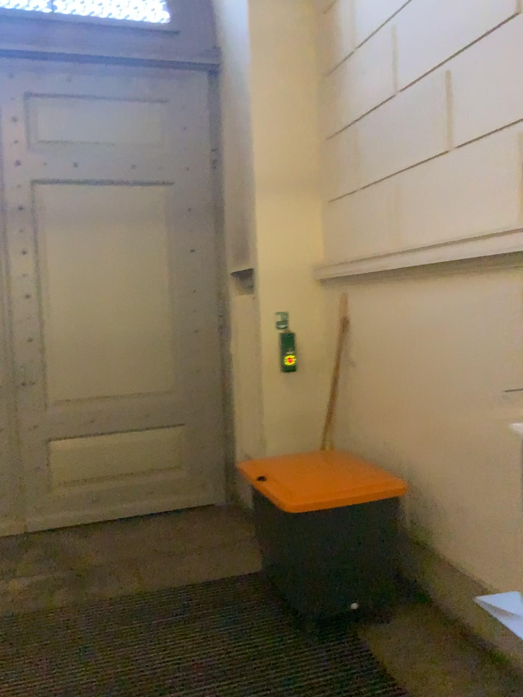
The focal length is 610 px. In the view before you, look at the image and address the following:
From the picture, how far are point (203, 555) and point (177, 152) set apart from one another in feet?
9.45

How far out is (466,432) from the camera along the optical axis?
2677 mm

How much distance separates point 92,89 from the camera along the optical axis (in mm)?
4337

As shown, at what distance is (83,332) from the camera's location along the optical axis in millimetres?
4434

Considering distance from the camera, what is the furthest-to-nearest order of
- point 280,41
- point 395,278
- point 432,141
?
point 280,41
point 395,278
point 432,141

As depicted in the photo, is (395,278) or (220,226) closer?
(395,278)

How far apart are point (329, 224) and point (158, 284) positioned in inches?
56.0

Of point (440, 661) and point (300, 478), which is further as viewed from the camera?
point (300, 478)

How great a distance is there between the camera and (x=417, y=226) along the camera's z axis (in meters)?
2.92

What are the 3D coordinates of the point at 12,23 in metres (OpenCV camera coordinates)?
(-1.71, -2.23, 4.13)

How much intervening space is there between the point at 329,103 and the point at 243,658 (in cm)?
320

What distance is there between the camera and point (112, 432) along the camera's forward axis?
453 centimetres

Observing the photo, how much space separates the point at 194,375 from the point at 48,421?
1.11 metres

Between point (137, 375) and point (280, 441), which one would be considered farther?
point (137, 375)

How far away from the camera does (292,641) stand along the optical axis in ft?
9.24

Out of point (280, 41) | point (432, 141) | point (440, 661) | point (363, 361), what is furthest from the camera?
point (280, 41)

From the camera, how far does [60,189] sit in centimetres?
432

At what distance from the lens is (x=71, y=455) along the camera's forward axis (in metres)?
4.42

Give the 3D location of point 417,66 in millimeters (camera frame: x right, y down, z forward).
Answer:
(721, -1298, 2793)

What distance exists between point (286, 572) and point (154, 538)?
4.94 feet

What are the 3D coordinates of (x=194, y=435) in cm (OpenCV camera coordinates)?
(-51, 67, 472)

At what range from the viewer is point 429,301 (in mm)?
2921

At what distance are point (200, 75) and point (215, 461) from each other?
2.95 meters
